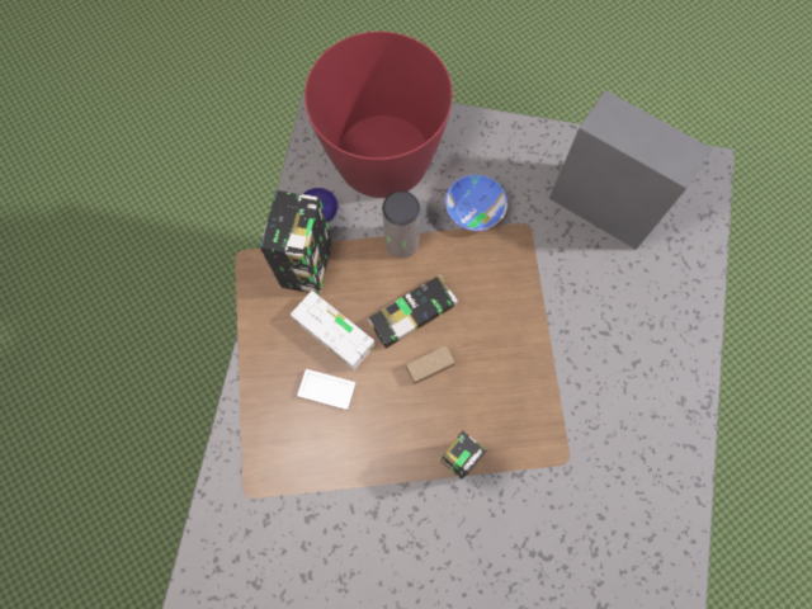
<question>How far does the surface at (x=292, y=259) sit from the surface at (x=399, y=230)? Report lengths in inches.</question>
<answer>6 inches.</answer>
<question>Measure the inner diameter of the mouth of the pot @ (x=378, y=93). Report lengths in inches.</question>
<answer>8 inches.</answer>
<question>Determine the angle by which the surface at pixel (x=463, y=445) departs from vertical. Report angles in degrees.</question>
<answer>90°.</answer>
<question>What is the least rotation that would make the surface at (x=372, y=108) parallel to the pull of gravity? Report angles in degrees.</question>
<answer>11°.</answer>
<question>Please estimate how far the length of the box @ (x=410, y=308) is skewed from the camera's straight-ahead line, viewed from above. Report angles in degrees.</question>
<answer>58°.</answer>
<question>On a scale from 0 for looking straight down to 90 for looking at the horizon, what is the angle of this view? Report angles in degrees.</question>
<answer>17°.</answer>
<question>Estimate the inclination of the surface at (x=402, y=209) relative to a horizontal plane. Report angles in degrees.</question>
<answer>0°.</answer>
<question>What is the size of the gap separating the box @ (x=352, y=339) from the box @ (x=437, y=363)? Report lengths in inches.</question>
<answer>2 inches.</answer>
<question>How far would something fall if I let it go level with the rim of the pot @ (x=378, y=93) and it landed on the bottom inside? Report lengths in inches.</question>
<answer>7 inches.</answer>
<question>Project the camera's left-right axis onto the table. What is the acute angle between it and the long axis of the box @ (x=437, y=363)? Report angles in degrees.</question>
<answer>26°.</answer>
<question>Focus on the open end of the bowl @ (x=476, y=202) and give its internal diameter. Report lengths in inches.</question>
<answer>4 inches.</answer>
